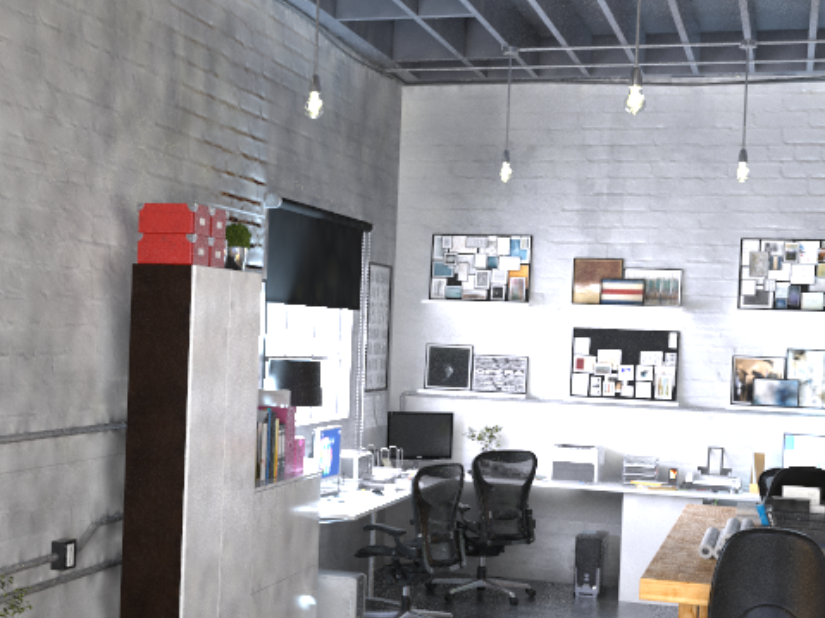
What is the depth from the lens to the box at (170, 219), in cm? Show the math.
Opposite edges: (138, 216), (210, 220)
Physical span across the line of sight ~ 30.8 cm
Span in the image = sqrt((210 - 138)**2 + (220 - 216)**2) = 72 px
Focal length ~ 1530 px
Depth = focal length * physical span / span in the image = 1530 * 30.8 / 72 = 654.5 cm
